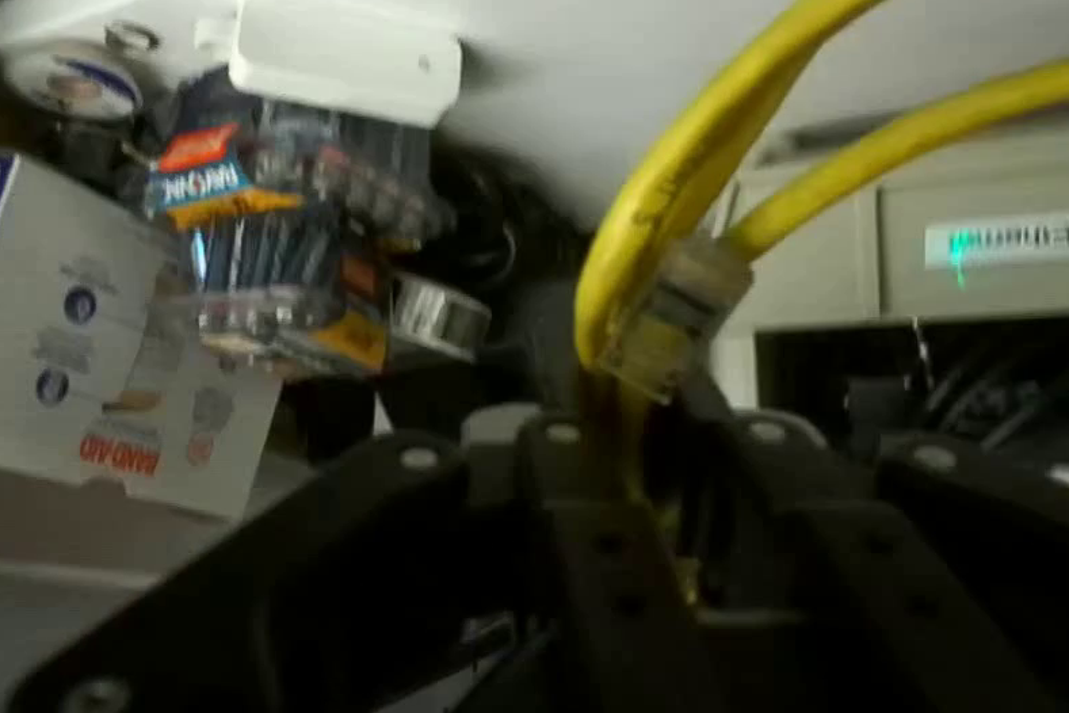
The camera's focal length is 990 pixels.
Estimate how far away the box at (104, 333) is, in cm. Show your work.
Actual span ~ 10.1 cm
Edges: (75, 483), (129, 212)
Span in the image = sqrt((129 - 75)**2 + (483 - 212)**2) = 276 px
Distance from the camera = focal length * actual span / span in the image = 990 * 10.1 / 276 = 36.2 cm
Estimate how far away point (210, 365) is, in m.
0.406
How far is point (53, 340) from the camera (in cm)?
34.7
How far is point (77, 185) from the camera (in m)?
0.352
